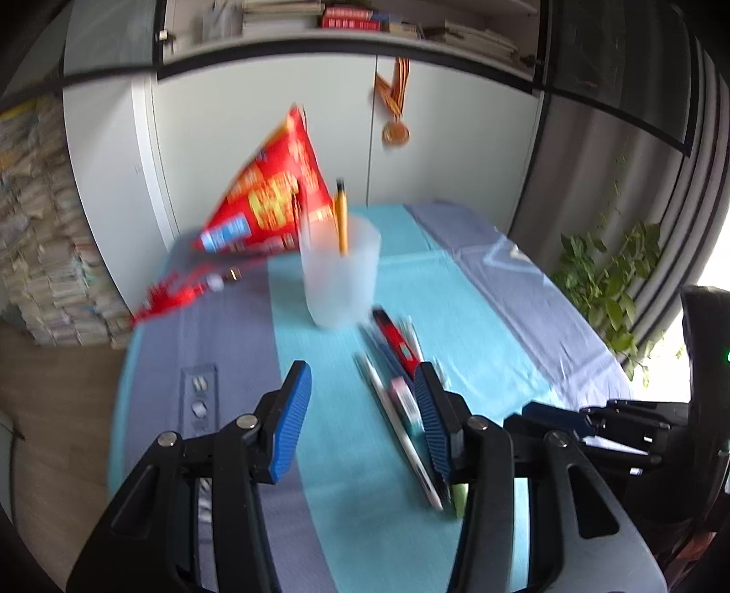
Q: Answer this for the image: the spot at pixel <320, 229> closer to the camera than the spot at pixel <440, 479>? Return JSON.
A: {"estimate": false}
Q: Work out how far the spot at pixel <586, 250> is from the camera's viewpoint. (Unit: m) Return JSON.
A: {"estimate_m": 0.506}
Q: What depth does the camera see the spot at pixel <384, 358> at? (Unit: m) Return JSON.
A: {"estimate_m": 0.257}
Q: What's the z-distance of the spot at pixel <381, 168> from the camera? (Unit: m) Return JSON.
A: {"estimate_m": 0.655}
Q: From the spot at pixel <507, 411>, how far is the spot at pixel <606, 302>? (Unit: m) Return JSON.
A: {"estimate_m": 0.543}
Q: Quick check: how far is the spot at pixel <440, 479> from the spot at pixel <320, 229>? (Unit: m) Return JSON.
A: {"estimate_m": 0.238}
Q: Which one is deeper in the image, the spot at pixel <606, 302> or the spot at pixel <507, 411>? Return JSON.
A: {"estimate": "spot at pixel <606, 302>"}
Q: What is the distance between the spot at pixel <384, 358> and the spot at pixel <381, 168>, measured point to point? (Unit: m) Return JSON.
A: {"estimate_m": 0.553}
